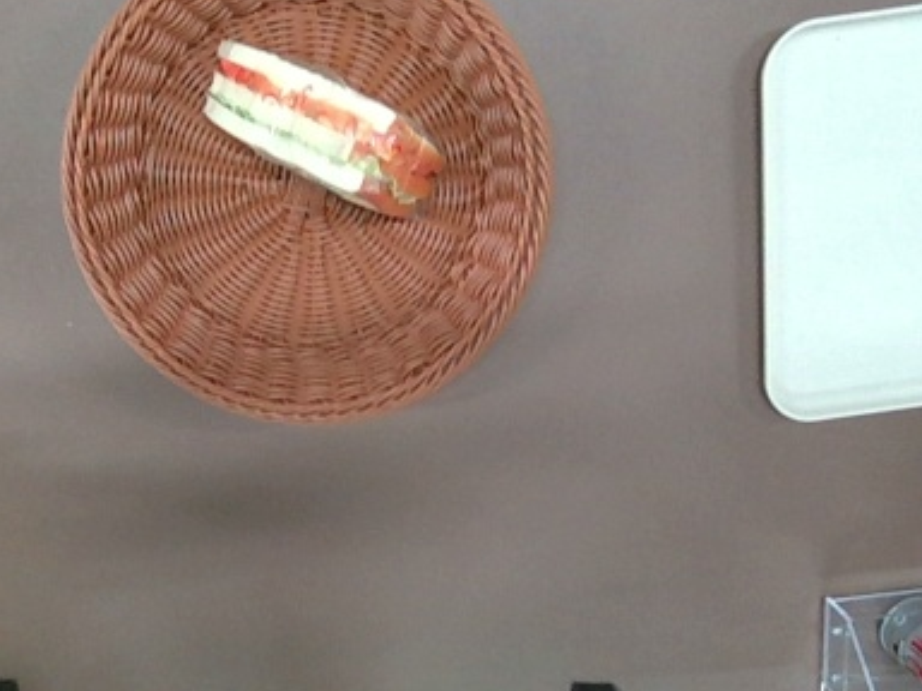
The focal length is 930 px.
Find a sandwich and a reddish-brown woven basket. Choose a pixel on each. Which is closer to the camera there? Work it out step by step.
Sandwich: at (320, 130), depth: about 48.9 cm
Reddish-brown woven basket: at (176, 291), depth: about 60.8 cm
Depths: 48.9 < 60.8
Answer: sandwich
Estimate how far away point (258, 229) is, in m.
0.604
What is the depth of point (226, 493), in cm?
67.3
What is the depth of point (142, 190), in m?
0.593
